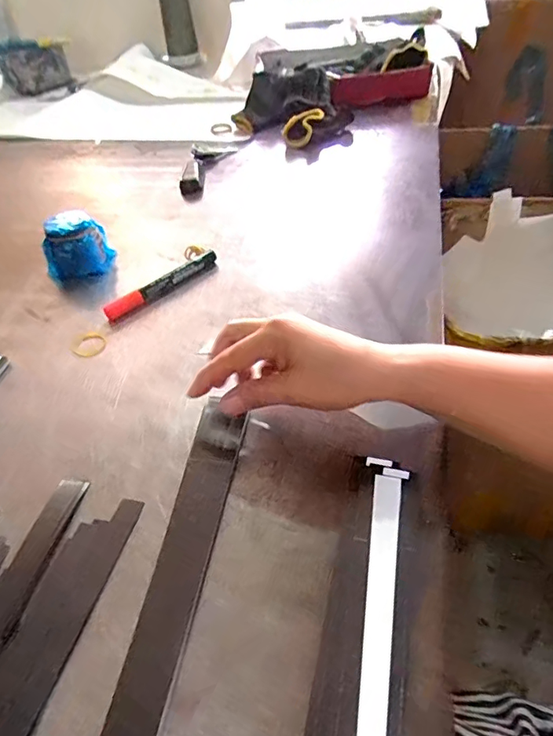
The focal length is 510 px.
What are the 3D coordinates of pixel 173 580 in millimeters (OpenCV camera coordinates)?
(-62, 128, 305)

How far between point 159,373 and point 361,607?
0.25 m

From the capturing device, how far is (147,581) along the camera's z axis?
0.30 meters

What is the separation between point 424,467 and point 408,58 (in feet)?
3.19

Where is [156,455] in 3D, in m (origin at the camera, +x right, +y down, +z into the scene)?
(-0.088, 0.064, 0.370)

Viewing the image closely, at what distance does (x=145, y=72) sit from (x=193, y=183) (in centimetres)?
59.9

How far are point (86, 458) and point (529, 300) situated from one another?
3.837 feet

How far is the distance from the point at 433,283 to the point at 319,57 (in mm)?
906

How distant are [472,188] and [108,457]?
1.73m

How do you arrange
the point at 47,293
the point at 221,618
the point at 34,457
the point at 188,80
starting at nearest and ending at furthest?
the point at 221,618, the point at 34,457, the point at 47,293, the point at 188,80

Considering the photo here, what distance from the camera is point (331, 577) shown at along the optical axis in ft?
0.97

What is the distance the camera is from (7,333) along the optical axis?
49.5 cm

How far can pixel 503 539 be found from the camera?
1129 millimetres

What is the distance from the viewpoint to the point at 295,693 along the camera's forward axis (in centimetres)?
25.7

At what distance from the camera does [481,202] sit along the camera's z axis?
3.503ft

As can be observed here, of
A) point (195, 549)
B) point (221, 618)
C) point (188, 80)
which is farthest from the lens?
point (188, 80)

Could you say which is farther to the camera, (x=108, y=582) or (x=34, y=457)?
(x=34, y=457)

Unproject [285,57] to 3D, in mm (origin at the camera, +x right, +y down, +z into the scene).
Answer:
(20, -696, 1132)

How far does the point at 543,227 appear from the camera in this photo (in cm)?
109.0

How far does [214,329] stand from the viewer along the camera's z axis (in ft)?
1.57

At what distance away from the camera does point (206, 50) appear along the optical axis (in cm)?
131.7

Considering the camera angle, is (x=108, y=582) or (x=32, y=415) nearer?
(x=108, y=582)
